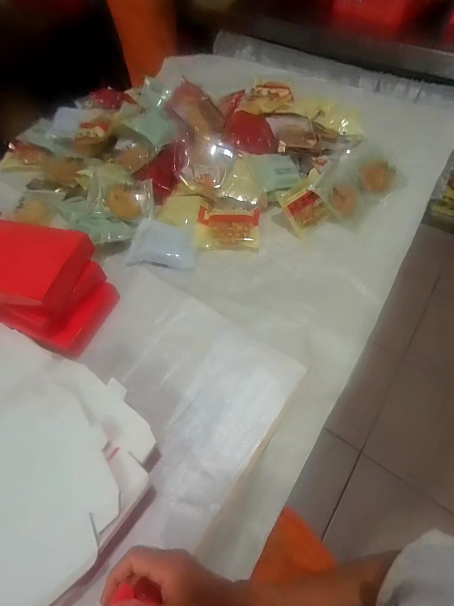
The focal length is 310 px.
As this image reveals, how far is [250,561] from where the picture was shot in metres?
0.36

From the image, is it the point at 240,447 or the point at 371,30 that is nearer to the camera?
the point at 240,447

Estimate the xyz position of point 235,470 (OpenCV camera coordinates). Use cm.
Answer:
(1.2, 22.0, 40.0)

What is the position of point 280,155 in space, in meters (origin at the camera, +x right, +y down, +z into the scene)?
(0.115, -0.316, 0.660)

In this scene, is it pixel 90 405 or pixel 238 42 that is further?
pixel 238 42

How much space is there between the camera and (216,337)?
50.5cm

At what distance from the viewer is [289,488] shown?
40.0 cm

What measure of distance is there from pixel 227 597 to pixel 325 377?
286mm

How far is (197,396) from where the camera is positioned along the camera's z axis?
0.45 m

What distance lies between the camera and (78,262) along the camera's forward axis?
47.3 cm

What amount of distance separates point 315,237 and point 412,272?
1.22 metres

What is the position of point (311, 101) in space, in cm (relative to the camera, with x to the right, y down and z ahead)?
(24.6, -58.7, 89.5)

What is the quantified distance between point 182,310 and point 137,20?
1.45 meters

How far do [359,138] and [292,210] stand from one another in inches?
12.37

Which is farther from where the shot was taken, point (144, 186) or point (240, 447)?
point (144, 186)

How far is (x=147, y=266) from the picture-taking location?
23.31 inches

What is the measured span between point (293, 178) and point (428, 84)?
3.401ft

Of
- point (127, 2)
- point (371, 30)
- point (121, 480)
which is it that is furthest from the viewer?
point (371, 30)

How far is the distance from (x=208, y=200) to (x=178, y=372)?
15.10 inches

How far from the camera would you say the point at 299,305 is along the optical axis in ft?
1.73

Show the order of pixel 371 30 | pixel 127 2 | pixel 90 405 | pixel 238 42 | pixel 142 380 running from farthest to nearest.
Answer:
1. pixel 238 42
2. pixel 371 30
3. pixel 127 2
4. pixel 142 380
5. pixel 90 405

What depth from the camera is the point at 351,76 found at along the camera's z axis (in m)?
1.31

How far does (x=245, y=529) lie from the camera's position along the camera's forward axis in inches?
14.71
